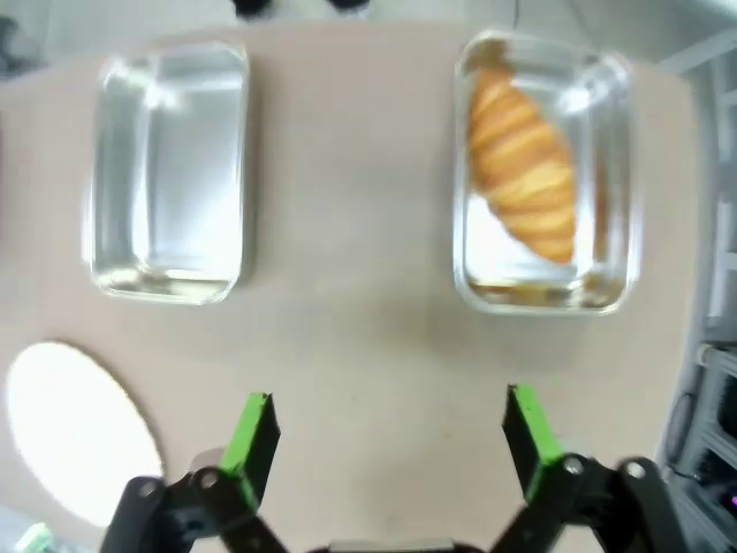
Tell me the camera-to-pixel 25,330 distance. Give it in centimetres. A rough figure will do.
34 cm
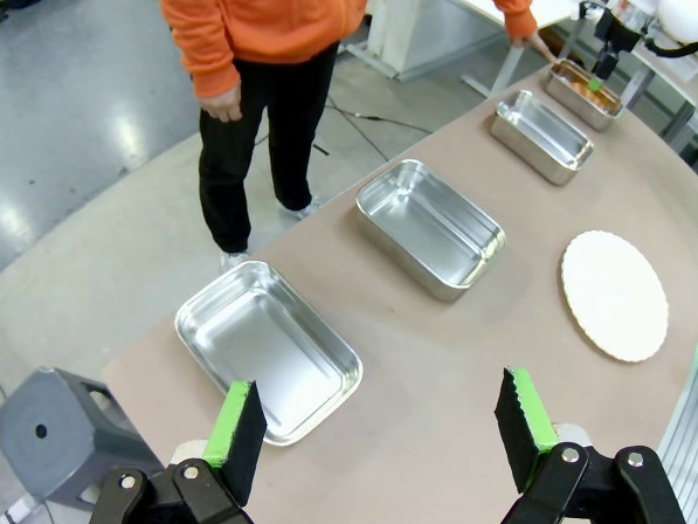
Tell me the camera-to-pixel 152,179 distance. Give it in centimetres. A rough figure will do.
168 cm
